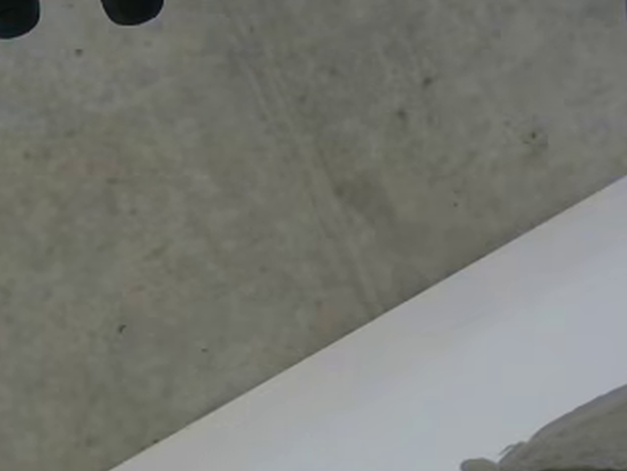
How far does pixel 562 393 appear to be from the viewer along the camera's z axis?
1.262 ft

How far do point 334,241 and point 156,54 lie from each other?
0.720ft

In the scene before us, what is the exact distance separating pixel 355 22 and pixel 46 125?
11.11 inches

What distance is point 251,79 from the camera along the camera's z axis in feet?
2.183

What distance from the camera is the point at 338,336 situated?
0.686 meters

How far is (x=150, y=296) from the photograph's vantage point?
63.5 centimetres

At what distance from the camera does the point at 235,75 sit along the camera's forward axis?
0.661 metres

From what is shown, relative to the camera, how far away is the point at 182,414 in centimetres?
64.1

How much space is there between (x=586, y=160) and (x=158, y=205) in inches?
16.26

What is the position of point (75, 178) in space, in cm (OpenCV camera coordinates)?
(-19.3, -4.6, 61.8)

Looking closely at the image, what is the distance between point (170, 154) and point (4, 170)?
0.133 metres

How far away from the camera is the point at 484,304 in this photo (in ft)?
1.916

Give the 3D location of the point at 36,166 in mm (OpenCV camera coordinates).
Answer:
(-223, -55, 609)

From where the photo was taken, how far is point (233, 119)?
660 millimetres

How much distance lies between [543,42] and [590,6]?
6.3 centimetres

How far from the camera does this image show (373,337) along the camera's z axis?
0.640 metres

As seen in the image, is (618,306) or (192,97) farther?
(192,97)

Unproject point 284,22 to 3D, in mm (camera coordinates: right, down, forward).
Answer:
(-26, -183, 676)

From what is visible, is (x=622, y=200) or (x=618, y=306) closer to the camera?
(x=618, y=306)

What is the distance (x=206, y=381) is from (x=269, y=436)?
0.140 m
